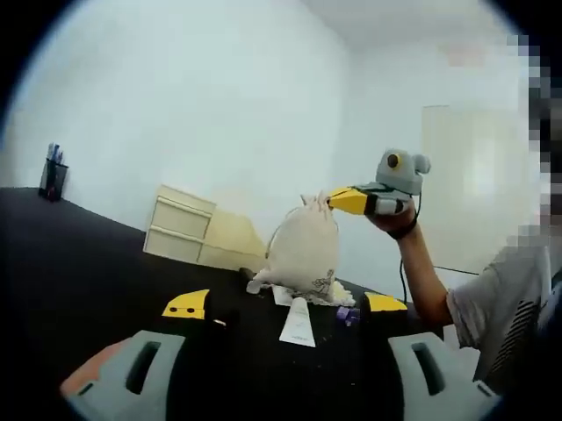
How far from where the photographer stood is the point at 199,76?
486 mm

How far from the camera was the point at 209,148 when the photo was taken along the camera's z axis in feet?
1.868

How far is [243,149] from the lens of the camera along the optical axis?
0.657 meters

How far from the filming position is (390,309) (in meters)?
0.077

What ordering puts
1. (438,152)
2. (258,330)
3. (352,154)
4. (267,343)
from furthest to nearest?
(352,154)
(438,152)
(258,330)
(267,343)

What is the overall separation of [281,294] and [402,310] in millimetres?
304

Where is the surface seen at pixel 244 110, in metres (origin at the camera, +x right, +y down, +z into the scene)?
(-0.154, -0.388, 0.634)

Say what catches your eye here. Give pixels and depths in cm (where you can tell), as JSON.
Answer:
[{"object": "cloth bag", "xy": [303, 250], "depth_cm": 19.9}, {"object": "pen holder", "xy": [53, 175]}, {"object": "white tube", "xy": [299, 322], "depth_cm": 23.1}, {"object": "black worktop", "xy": [79, 272]}]

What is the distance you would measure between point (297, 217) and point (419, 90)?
1079mm

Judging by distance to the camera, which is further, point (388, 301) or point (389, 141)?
point (389, 141)

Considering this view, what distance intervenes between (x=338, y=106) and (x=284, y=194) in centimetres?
71.0

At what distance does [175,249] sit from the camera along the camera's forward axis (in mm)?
346

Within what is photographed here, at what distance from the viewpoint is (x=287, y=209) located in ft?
2.737

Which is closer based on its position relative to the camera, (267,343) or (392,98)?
(267,343)

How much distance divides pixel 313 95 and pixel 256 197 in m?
0.655

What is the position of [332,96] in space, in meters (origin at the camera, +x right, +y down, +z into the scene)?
(0.298, -0.711, 0.971)

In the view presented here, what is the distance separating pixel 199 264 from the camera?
0.387 metres

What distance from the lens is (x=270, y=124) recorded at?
2.374 ft
